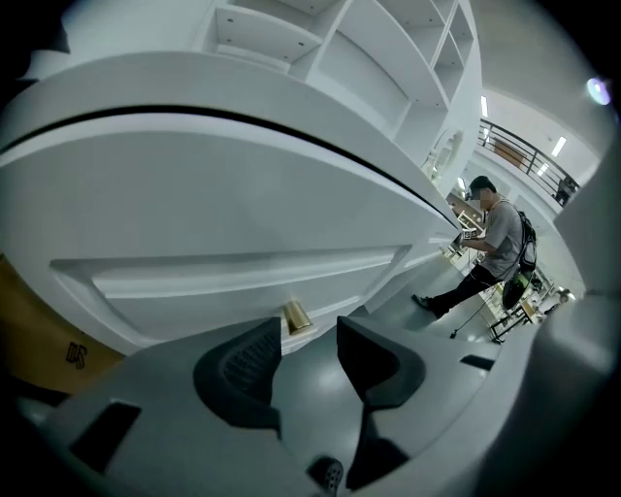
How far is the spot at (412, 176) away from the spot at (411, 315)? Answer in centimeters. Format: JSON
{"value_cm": 145.4}
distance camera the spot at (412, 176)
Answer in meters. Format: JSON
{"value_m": 0.097}
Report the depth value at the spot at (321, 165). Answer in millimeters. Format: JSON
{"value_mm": 62}
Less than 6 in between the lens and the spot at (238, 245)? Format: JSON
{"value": true}
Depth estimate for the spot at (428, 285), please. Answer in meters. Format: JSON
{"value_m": 1.550}
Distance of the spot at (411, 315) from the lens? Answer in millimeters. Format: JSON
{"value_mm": 1076}
